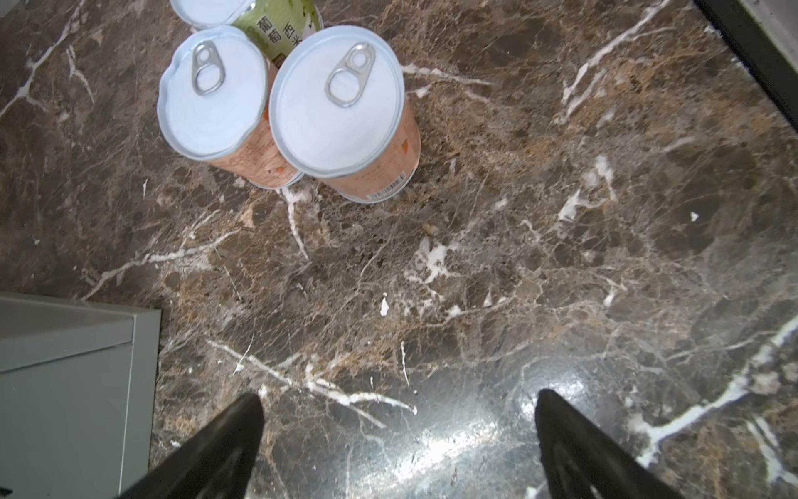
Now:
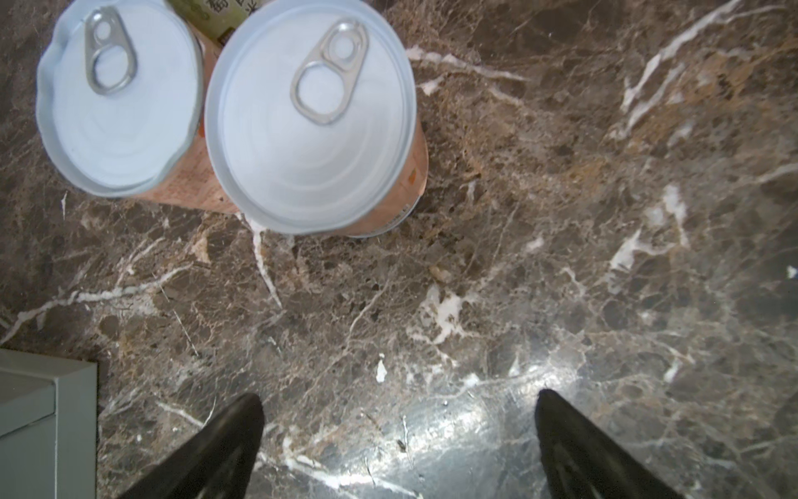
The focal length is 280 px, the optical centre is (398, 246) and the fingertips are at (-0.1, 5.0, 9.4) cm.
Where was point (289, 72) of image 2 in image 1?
[324, 76]
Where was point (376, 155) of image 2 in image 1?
[379, 125]
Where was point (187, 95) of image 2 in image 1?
[257, 93]
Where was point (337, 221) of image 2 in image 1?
[350, 169]
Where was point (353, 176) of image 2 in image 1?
[364, 139]
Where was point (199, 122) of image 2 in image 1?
[264, 109]
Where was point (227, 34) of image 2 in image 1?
[279, 57]
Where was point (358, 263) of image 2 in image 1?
[367, 223]
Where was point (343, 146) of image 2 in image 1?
[357, 121]
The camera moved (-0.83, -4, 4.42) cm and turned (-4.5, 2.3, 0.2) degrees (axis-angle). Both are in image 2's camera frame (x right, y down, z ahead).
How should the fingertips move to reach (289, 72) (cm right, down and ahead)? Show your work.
Same point in image 1: (324, 76)
Lens distortion: small, but non-square pixels can throw off triangulation
Depth by eye ≈ 9.6 cm
Right of the camera ≈ -3.8 cm
Down from the camera ≈ -5.6 cm
Offset = (right, down, depth) - fingertips = (-3.8, -5.6, 9.6) - (-0.1, 5.0, 9.4) = (-3.7, -10.6, 0.2) cm
Would the fingertips close on that exact spot? no
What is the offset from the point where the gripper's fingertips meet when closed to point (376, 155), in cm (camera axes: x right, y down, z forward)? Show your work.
Same point in image 1: (379, 125)
Lens distortion: small, but non-square pixels can throw off triangulation
Depth by eye ≈ 9.0 cm
Right of the camera ≈ -0.7 cm
Down from the camera ≈ -2.7 cm
Offset = (right, down, depth) - fingertips = (-0.7, -2.7, 9.0) - (-0.1, 5.0, 9.4) = (-0.6, -7.7, -0.4) cm
Would the fingertips close on that exact spot? no
